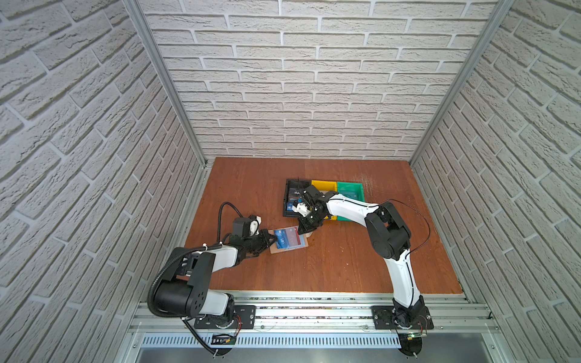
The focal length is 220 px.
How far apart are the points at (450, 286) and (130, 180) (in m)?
1.206
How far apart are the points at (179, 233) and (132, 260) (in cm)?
26.5
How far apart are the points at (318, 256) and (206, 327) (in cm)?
46.2
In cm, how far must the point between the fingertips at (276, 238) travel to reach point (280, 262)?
9.4
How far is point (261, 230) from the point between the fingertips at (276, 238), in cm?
11.3
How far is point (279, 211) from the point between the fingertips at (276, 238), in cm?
14.8
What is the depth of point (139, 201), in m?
0.759
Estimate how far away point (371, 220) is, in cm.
56.0
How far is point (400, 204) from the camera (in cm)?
60.3
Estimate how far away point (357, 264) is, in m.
0.882
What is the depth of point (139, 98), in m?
0.761
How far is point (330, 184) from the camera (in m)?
1.050
